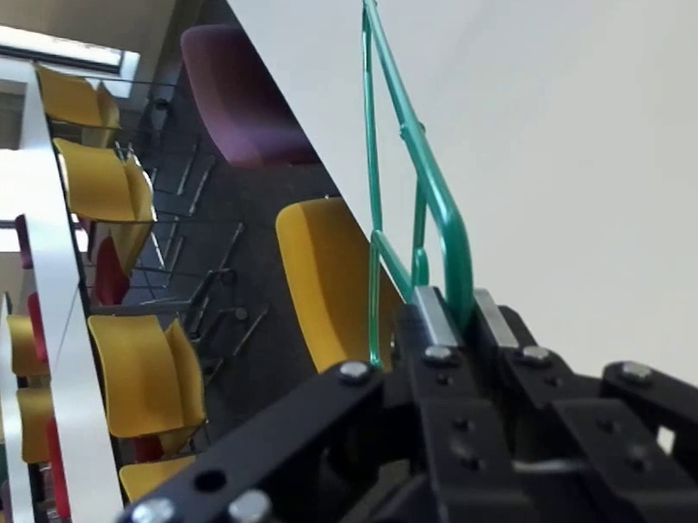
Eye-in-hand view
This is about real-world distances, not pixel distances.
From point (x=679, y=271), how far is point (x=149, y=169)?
358.6 cm
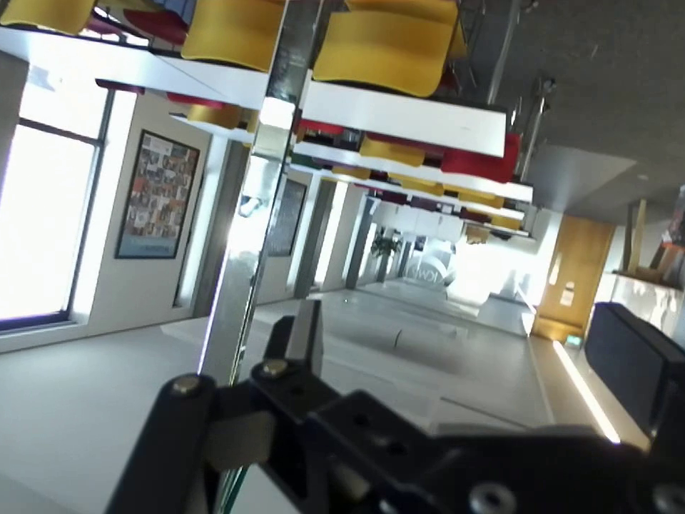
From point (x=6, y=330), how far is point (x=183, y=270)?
194.5 cm
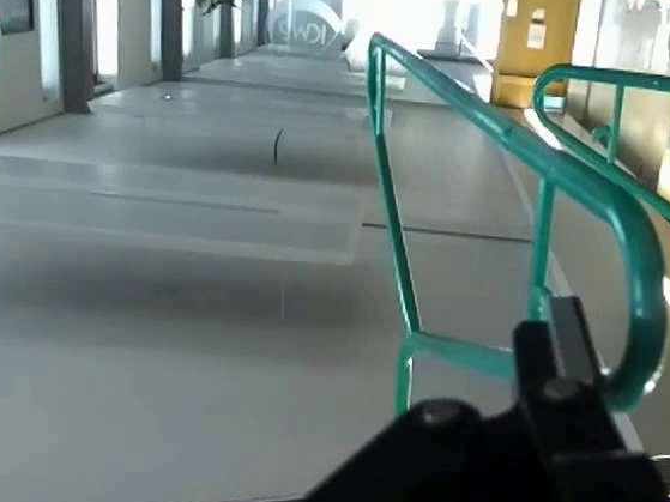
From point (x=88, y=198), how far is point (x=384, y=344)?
154.3 cm
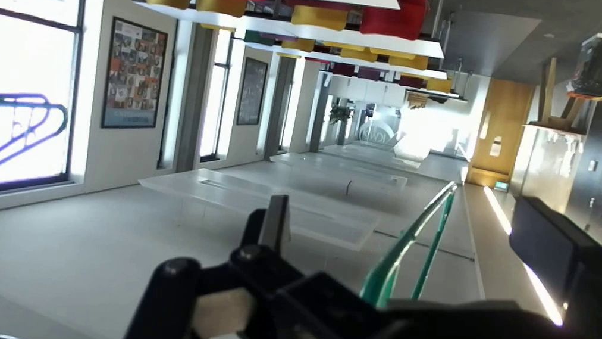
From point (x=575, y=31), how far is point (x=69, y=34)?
563.0 cm
